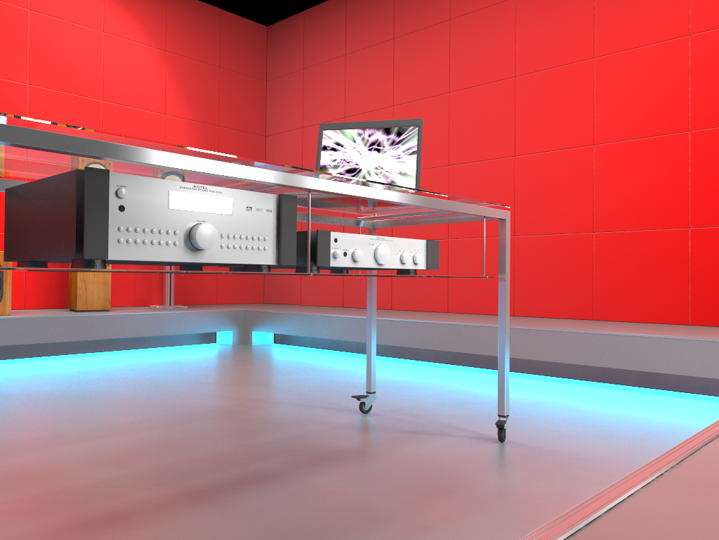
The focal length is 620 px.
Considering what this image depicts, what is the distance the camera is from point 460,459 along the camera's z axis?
1633mm

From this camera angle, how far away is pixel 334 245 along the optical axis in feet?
4.50

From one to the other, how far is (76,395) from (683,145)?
313 centimetres

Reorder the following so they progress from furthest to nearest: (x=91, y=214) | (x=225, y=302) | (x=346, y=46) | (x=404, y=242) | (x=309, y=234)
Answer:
(x=225, y=302)
(x=346, y=46)
(x=404, y=242)
(x=309, y=234)
(x=91, y=214)

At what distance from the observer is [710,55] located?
3.16m

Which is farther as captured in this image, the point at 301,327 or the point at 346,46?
the point at 346,46

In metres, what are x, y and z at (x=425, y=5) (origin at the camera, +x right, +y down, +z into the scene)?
(0.46, -1.87, 4.41)

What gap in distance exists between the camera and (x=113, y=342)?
3.97 metres

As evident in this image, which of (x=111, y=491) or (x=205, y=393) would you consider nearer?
(x=111, y=491)

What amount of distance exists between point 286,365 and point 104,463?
184 centimetres

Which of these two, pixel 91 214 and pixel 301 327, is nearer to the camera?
pixel 91 214

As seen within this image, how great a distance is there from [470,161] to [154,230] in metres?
3.32

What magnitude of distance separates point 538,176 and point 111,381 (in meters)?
2.64

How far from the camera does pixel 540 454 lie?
1.68 m

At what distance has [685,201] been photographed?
10.6 ft

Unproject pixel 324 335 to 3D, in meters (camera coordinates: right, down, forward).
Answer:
(-0.22, 0.41, 3.90)

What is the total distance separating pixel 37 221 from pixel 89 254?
0.67 ft

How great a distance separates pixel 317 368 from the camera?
327 cm

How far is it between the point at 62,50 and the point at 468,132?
2858 mm

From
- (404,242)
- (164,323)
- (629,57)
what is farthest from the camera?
(164,323)

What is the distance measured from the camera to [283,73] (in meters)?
5.47

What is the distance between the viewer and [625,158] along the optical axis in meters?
3.44

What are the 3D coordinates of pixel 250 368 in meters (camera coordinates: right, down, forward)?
(-0.57, 0.51, 3.25)
